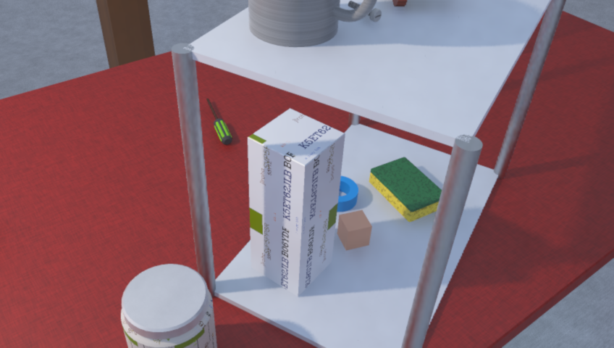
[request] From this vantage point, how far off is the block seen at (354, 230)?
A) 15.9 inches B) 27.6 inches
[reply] B)
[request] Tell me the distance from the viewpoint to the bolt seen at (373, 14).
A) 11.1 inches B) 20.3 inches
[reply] B)
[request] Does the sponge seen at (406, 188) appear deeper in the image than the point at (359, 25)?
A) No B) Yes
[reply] B)
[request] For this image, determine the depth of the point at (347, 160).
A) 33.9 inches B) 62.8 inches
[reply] A)
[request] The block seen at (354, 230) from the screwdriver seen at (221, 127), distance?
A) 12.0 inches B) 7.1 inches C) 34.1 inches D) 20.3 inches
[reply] A)
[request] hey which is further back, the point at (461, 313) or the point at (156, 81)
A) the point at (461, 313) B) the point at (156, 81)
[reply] B)
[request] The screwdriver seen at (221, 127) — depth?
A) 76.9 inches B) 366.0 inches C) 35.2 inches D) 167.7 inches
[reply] C)
